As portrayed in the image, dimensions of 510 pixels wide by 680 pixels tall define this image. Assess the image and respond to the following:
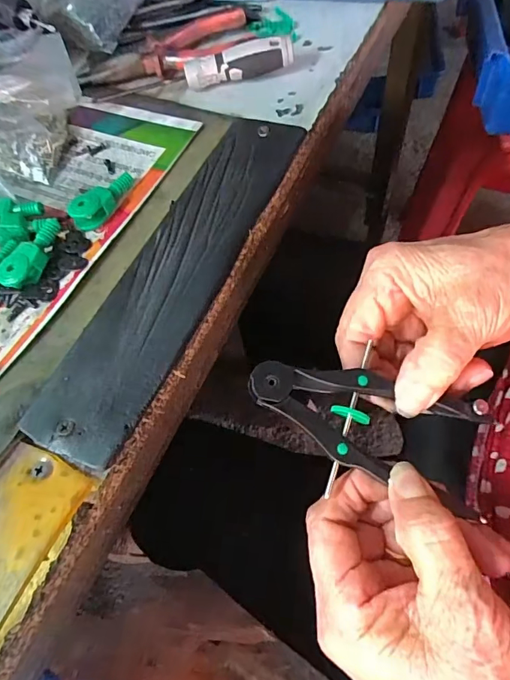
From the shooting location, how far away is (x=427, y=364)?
189mm

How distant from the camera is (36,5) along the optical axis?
1.187 feet

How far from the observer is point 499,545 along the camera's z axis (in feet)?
0.60

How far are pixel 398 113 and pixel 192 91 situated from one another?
1.580 feet

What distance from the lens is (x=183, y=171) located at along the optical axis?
0.914 ft

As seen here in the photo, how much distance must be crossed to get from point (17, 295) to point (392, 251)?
0.20 meters

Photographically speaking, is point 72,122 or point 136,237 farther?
point 72,122

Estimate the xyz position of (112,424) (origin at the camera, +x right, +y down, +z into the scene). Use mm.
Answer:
(-63, 37, 194)

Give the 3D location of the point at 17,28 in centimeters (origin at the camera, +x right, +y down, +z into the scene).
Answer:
(-17.9, -23.5, 32.4)

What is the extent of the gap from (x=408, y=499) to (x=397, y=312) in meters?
0.09

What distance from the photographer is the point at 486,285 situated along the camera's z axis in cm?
19.0

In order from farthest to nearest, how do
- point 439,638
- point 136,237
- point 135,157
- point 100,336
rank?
point 135,157, point 136,237, point 100,336, point 439,638

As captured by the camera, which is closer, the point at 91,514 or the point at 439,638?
the point at 439,638

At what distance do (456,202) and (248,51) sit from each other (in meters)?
0.41

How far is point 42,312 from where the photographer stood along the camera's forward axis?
0.24 metres

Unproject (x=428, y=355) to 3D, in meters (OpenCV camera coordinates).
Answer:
(0.074, 0.006, 0.188)

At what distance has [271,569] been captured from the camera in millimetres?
478

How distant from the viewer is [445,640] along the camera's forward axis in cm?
15.2

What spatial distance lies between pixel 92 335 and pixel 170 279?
0.05 meters

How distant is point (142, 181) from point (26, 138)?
0.305 ft

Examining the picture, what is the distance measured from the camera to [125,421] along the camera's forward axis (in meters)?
0.19

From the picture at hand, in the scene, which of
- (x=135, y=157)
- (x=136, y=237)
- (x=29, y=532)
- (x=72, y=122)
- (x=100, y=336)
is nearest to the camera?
(x=29, y=532)
